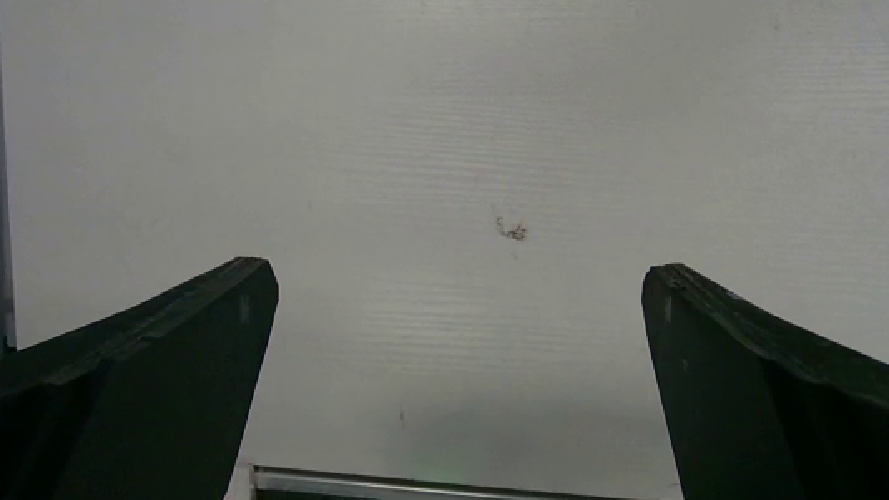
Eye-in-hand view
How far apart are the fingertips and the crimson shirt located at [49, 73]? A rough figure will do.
I don't see a crimson shirt.

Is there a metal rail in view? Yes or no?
yes

